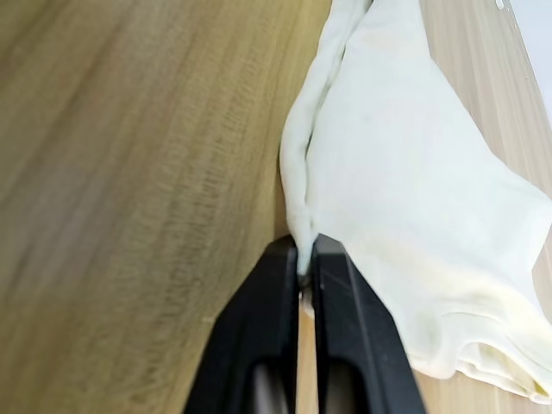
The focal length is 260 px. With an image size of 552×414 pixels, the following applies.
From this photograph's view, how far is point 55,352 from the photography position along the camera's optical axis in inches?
2.85

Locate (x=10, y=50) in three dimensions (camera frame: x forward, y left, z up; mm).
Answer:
(73, 78, 50)

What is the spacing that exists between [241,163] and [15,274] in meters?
0.076

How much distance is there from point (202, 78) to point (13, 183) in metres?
0.070

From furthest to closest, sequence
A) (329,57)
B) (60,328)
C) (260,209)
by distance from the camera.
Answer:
(329,57) > (260,209) > (60,328)

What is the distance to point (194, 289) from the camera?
0.279ft

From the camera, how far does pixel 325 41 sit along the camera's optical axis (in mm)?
148

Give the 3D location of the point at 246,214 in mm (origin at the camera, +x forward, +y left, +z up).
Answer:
(99, 13, 3)

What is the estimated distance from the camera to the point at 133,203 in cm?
8.2

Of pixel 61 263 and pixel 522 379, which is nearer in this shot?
pixel 61 263

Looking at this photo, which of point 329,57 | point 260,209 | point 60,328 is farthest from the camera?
point 329,57

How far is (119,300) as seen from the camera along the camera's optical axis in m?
0.078

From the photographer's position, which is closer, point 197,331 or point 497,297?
point 197,331

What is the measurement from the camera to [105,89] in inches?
3.34

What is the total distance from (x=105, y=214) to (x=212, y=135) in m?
0.045

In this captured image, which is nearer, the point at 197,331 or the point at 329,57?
the point at 197,331

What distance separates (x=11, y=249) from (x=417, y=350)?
0.157 meters

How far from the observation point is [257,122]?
113 millimetres

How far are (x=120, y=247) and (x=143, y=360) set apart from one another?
35 millimetres

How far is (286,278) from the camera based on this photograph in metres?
0.069

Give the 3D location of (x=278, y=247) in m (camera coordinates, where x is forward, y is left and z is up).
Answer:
(0.079, 0.000, -0.008)

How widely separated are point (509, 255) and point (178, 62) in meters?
0.234

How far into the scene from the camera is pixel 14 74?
0.242 feet
